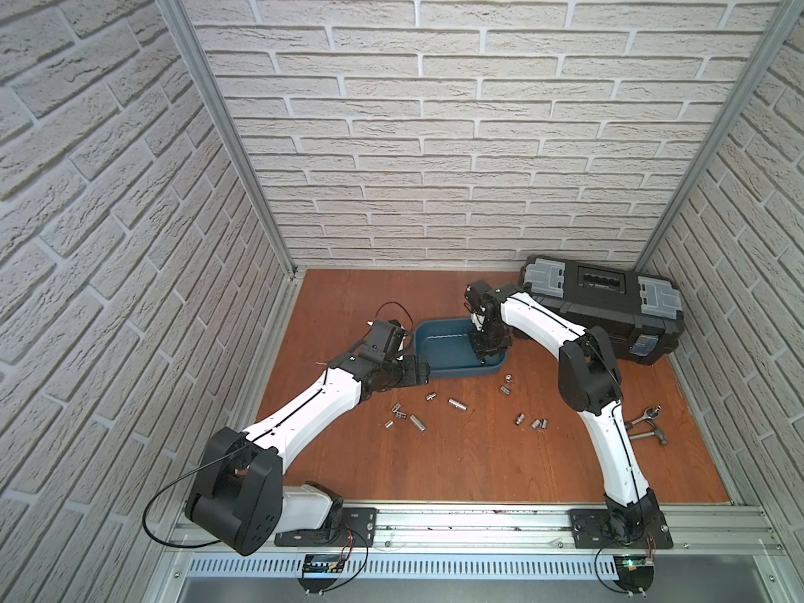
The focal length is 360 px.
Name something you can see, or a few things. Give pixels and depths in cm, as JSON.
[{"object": "black grey toolbox", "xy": [631, 304], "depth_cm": 91.2}, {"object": "long chrome socket", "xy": [415, 420], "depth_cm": 89.2}]
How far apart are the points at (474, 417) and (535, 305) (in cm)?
35.9
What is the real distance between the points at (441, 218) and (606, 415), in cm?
72.8
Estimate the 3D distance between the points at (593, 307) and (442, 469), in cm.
53.8
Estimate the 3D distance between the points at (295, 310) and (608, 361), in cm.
90.2
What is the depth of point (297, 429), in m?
0.474
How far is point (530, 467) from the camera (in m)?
0.840
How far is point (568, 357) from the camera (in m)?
0.589
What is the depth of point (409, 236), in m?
1.165
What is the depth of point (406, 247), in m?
1.202
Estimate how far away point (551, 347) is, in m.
0.656
